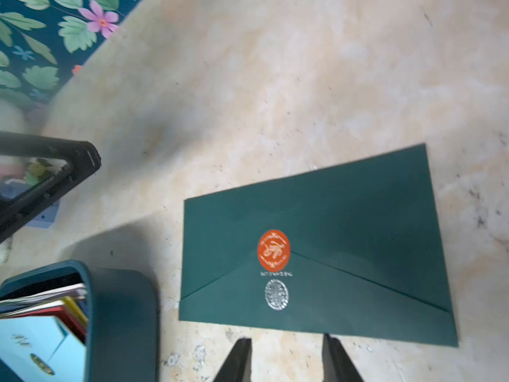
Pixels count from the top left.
### How far must the jaws travel forward to reach the level of the teal box at (x=119, y=340)? No need to be exact.
around 7 cm

### Which side of the fingers is the teal box at (x=119, y=340) on, and how far over? No need to be exact.
13 cm to the left

